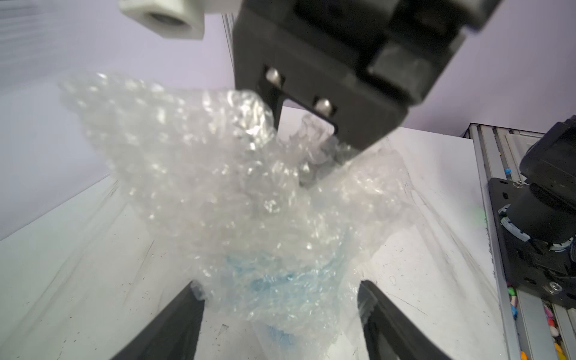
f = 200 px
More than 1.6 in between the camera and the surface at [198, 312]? yep
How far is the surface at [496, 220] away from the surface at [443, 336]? 204 mm
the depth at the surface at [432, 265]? 271 mm
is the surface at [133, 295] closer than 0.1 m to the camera nope
